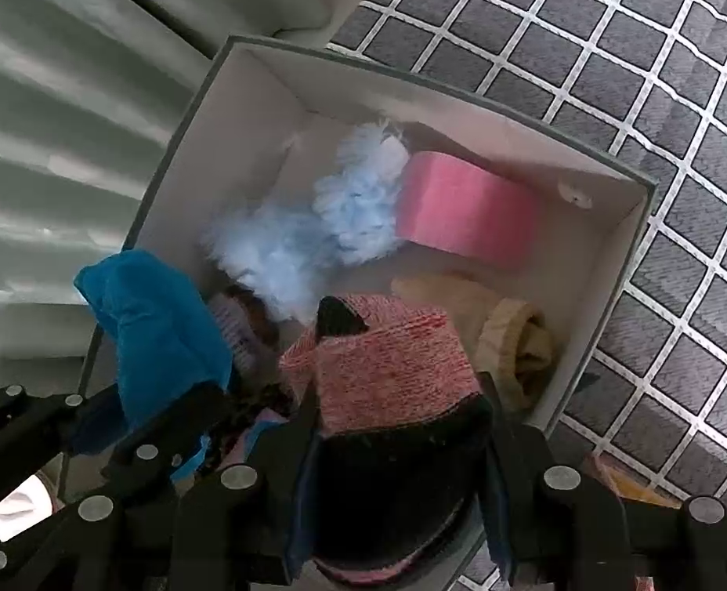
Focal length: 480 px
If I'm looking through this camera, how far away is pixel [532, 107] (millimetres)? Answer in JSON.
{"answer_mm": 251}
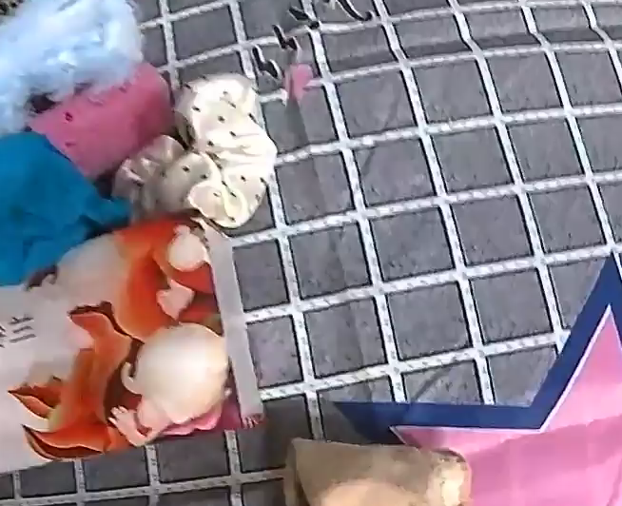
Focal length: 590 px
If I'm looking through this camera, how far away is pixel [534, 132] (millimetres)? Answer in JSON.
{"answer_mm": 299}
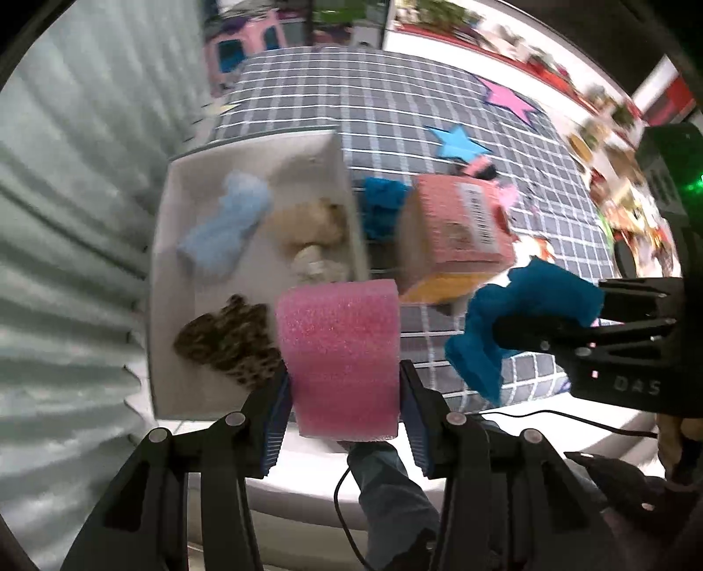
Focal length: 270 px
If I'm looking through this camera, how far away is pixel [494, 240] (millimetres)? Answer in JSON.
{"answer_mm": 179}
